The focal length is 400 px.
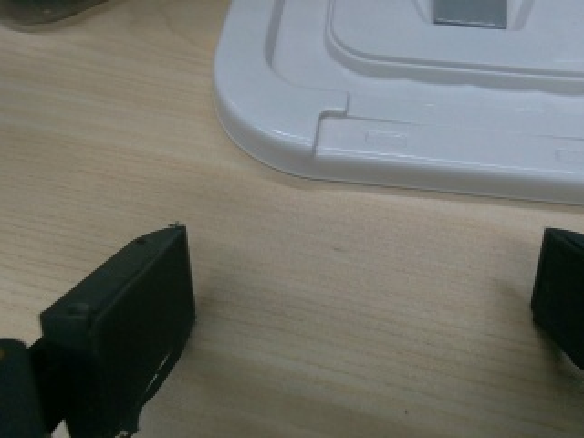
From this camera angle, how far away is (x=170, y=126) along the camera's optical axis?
5.23 inches

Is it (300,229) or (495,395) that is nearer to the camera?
(495,395)

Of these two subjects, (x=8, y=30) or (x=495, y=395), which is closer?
(x=495, y=395)

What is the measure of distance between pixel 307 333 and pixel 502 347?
0.156 feet

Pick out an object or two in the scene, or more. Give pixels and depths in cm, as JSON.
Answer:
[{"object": "white lid", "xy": [469, 101], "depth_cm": 12.1}]

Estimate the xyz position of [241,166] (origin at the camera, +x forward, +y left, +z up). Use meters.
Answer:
(0.123, 0.015, 0.016)

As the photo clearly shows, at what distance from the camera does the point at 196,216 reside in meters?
0.116

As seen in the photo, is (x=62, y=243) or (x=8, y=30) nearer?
(x=62, y=243)

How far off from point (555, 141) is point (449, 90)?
3.5 cm

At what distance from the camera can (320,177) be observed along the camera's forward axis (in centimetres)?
11.5

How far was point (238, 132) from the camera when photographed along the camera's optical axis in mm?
119

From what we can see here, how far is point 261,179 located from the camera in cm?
12.0

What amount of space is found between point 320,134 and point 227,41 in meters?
0.049

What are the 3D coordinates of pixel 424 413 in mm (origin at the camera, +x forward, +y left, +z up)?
(87, -30, -44)

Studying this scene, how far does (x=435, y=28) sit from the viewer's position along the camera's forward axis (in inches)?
5.10

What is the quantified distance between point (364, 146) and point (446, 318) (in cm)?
5.0

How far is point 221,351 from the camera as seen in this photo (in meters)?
0.097

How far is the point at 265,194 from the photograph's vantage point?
0.118 m
